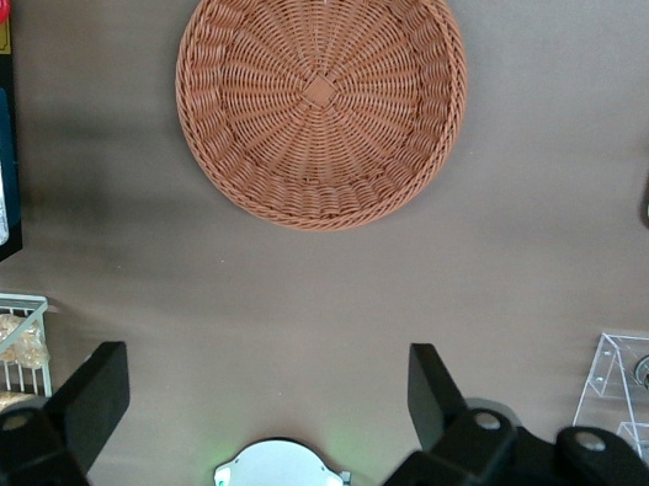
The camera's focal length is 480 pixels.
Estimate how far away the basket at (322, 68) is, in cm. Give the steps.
Real span ≈ 28.9 cm
Edges: (176, 82), (464, 82)
Span in the image = 464 - 176 = 288 px
Distance = focal length × real span / span in the image = 480 × 28.9 / 288 = 48.2 cm
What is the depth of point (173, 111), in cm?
54.6
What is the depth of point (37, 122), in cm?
55.5
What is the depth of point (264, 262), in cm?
60.1
